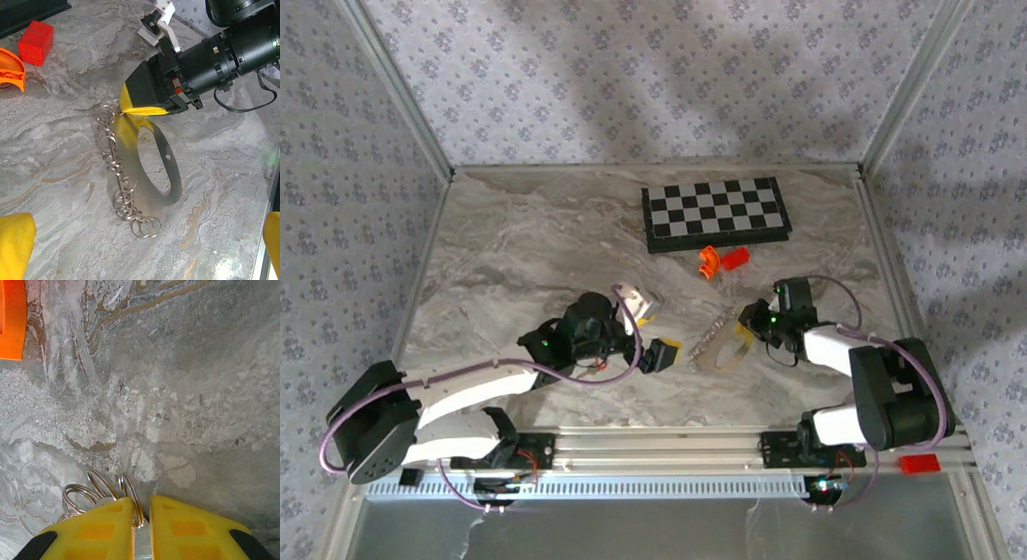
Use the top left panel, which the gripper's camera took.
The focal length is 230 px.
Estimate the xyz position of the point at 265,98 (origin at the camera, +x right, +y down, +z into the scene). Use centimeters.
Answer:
(26.3, -8.7, 47.0)

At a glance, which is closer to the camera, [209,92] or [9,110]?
[9,110]

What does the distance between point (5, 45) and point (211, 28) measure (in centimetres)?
49.5

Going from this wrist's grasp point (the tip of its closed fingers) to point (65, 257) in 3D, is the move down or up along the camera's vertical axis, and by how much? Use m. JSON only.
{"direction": "down", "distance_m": 0.070}

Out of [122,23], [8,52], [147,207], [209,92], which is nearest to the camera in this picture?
[147,207]

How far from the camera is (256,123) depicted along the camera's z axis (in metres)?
0.41

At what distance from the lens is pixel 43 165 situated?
24.4cm

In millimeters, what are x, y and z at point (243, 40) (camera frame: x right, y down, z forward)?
(101, -98, 220)

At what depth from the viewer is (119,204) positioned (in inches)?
9.68

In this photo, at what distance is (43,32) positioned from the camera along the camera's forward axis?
32.2cm

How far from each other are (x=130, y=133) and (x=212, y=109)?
0.17 metres

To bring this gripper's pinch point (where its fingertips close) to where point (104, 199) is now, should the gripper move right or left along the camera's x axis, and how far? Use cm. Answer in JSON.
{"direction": "left", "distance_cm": 4.1}

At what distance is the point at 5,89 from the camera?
0.931ft

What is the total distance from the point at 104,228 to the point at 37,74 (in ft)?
0.73

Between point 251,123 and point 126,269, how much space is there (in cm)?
32.3

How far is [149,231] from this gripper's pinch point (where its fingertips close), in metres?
0.16

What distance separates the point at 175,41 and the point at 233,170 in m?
0.19

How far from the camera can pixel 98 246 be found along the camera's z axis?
8.52 inches

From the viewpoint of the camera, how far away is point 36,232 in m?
0.21

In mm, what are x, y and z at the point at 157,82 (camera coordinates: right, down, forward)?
(21, -69, 273)

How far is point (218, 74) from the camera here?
0.805ft

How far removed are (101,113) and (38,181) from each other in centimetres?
12.0

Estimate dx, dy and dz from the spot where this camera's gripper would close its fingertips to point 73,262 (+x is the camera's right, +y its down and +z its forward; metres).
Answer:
(-0.062, 0.073, 0.110)

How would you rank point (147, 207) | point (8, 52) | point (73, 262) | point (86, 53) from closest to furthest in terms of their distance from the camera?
point (73, 262) < point (147, 207) < point (8, 52) < point (86, 53)

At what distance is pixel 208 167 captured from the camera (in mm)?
315

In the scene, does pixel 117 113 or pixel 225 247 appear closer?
pixel 225 247
